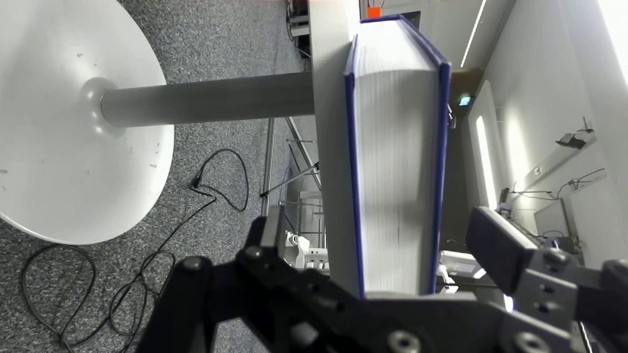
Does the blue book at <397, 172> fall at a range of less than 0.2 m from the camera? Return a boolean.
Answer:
true
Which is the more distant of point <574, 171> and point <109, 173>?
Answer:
point <574, 171>
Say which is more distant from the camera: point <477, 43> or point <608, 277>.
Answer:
point <477, 43>
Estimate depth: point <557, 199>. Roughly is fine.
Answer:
3.4 m
